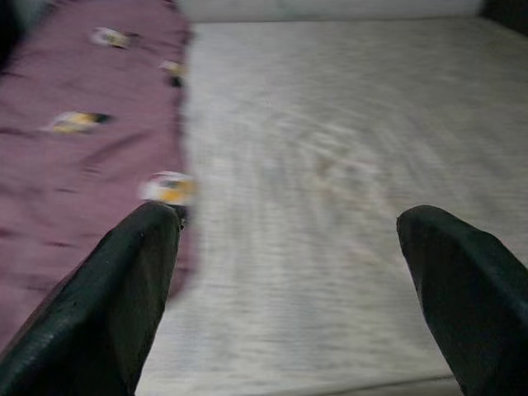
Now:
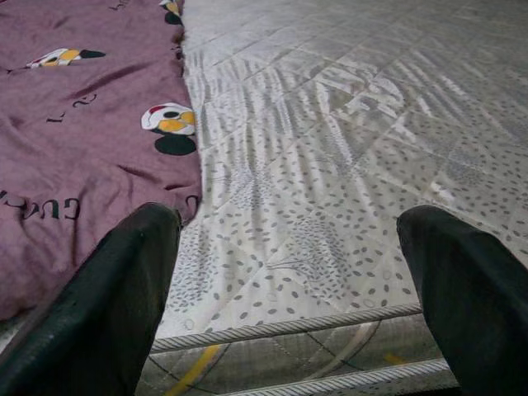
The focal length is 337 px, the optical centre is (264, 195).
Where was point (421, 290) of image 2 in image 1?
on the gripper
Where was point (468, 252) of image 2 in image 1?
on the gripper
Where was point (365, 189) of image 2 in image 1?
[338, 262]
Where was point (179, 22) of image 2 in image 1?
[179, 84]
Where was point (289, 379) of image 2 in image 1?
out of view
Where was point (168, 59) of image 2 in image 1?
[167, 125]
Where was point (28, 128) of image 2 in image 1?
[38, 197]
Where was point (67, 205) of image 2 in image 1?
hidden
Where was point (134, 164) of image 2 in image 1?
hidden
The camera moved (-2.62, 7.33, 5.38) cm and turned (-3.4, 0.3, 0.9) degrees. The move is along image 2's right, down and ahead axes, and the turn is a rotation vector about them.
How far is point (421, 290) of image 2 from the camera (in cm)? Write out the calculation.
In image 1: it moves with the camera, so can't triangulate
Depth by eye: about 9.2 cm
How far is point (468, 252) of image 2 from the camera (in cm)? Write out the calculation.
In image 1: it moves with the camera, so can't triangulate
Depth by eye: about 7.0 cm
